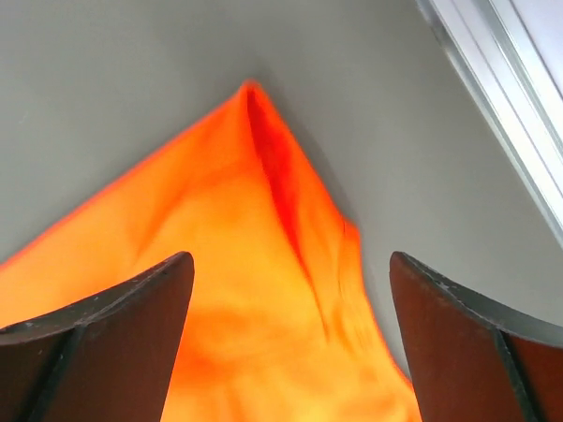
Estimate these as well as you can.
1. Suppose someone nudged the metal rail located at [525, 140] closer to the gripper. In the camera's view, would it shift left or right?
left
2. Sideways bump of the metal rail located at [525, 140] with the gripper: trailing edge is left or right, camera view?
left
